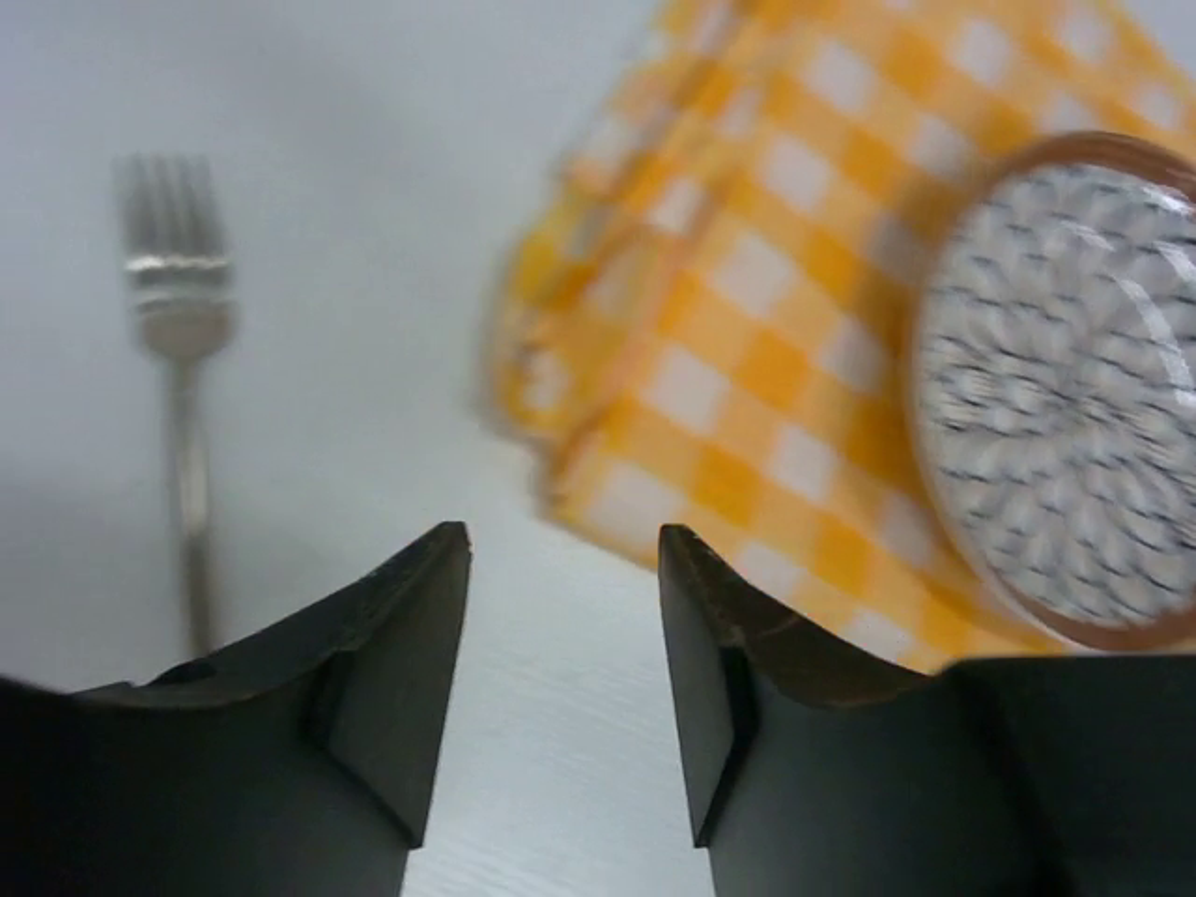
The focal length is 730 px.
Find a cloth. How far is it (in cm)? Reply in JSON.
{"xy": [712, 288], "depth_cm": 26.2}
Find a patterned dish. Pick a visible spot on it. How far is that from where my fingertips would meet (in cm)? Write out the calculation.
Where the fingertips would meet: at (574, 538), depth ~ 14.9 cm
Patterned dish: at (1053, 397), depth ~ 30.6 cm
Forward = object depth - fingertip depth = 30.6 - 14.9 = 15.7 cm
Right of the fingertips ~ 19.6 cm
Down from the fingertips ~ -4.2 cm
Total distance = sqrt(forward**2 + right**2 + down**2) = sqrt(15.7**2 + 19.6**2 + (-4.2)**2) = 25.5 cm
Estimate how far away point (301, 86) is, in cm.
23.8
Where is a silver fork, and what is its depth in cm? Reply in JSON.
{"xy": [176, 262], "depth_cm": 22.2}
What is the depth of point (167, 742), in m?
0.046
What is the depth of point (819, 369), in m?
0.275
